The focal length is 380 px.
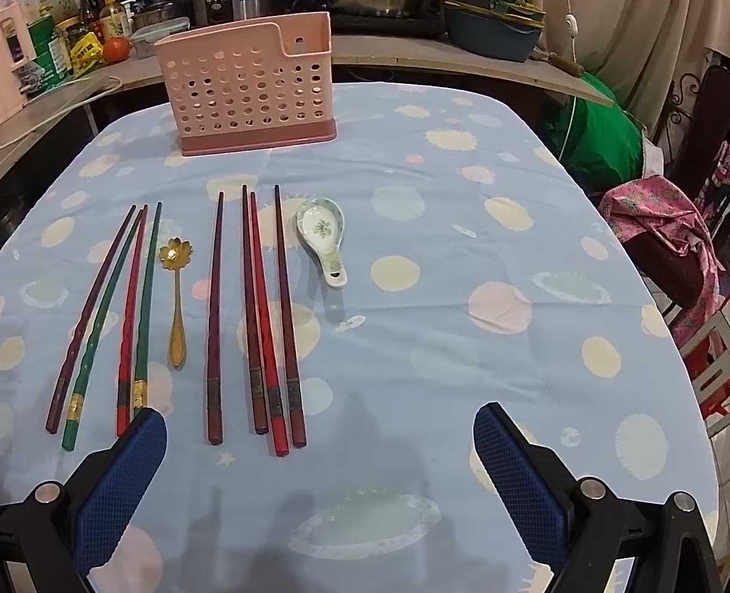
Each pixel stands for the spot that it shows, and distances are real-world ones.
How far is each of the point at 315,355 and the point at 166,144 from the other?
0.379m

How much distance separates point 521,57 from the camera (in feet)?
2.215

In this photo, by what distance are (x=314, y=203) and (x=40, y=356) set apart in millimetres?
260

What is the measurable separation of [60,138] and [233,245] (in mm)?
586

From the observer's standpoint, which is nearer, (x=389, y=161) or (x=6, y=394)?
(x=6, y=394)

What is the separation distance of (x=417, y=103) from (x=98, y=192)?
1.445 ft

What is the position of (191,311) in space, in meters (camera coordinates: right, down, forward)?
(-0.121, 0.010, 0.247)

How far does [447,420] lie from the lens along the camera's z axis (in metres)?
0.203

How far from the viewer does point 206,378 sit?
21.3cm

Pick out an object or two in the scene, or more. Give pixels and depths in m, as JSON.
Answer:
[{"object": "gold flower-bowl spoon", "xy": [176, 298], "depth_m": 0.253}, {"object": "white ceramic spoon", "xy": [323, 237], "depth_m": 0.293}, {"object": "pink perforated utensil holder", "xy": [253, 84], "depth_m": 0.340}]

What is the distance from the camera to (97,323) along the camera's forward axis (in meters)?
0.234

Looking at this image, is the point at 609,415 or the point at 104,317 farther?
the point at 104,317

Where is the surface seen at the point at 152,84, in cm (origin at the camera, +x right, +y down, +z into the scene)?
(-39.2, -41.3, 55.8)

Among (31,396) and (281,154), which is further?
(281,154)

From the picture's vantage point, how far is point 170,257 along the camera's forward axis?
27.2cm

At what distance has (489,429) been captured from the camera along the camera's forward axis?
0.340 feet

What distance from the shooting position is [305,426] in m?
0.199

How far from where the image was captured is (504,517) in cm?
16.7
